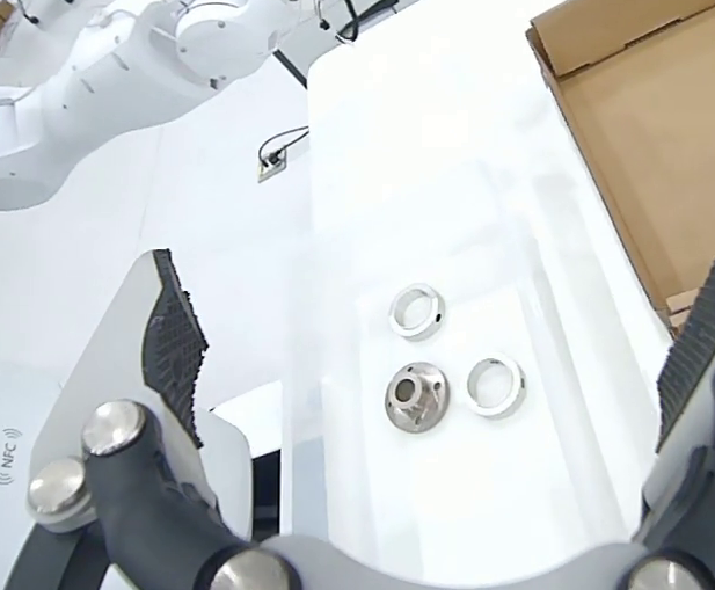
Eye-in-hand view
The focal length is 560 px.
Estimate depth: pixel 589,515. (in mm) That's 359 mm.
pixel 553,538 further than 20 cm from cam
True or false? True.
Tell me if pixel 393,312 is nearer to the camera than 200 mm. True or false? False.
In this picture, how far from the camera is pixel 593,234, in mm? Depth: 431 mm.
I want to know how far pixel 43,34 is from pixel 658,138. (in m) Close to 4.697 m.
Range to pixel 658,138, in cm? Its depth is about 42.6 cm.
